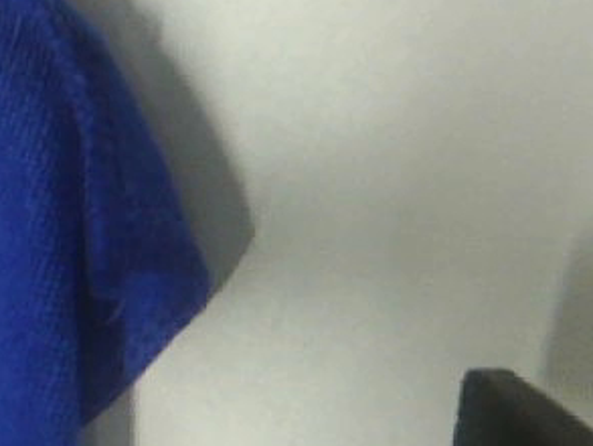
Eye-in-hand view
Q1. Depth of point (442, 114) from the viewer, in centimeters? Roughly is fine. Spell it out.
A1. Fifteen centimetres

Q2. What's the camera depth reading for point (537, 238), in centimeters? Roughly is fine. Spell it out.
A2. Fourteen centimetres

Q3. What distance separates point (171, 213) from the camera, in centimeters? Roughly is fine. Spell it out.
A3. Fifteen centimetres

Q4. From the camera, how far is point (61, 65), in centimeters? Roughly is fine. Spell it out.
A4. Fifteen centimetres

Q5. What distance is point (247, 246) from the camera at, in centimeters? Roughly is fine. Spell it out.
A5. Sixteen centimetres

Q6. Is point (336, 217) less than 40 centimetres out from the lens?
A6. Yep

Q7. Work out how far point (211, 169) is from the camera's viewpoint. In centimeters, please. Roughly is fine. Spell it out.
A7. Sixteen centimetres

